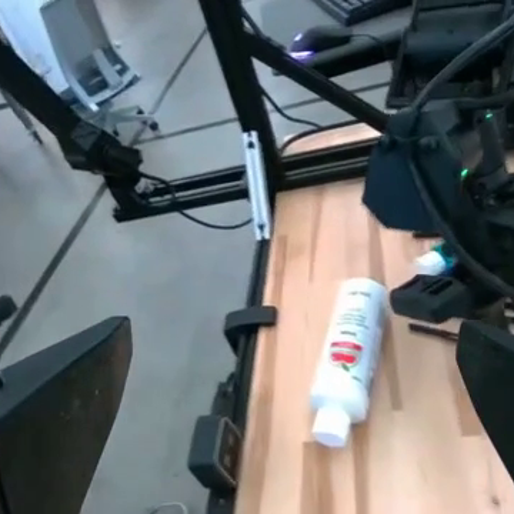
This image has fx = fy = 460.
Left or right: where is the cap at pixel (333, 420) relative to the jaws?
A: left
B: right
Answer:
B
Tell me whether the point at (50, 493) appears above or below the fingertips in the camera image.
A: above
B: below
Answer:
B
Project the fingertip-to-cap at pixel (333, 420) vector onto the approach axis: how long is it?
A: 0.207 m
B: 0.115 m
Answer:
A
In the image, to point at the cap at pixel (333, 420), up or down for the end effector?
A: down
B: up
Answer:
A
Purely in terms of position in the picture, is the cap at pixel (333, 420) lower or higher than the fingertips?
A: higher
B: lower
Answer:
B
